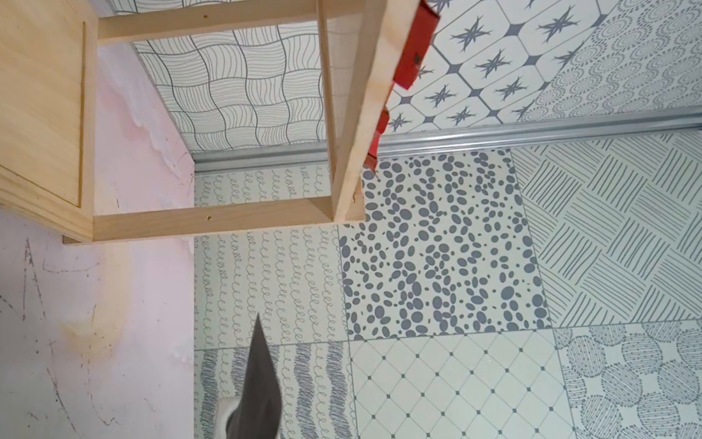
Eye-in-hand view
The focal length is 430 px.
**Question:** How far does the camera sit from the spot at (508, 209)? I need it in m. A rough figure will do.
**Answer:** around 0.86 meters

**Question:** Compute the depth difference, the spot at (609, 82) minus the spot at (137, 132). I need it in m. A rough figure will do.
**Answer:** around 0.33 meters

**Question:** From this vantage point, how far off is the spot at (540, 361)? I need it in m. A rough figure will do.
**Answer:** around 0.78 meters

**Question:** Please estimate how far the spot at (540, 361) lies from the spot at (508, 209). I need it in m. A rough figure will do.
**Answer:** around 0.25 meters

**Question:** Depth estimate for the spot at (347, 358), please. I need it in m. A rough figure will do.
**Answer:** around 0.75 meters

**Question:** Let me know the depth of the spot at (273, 262). I need it in m. A rough figure will do.
**Answer:** around 0.79 meters

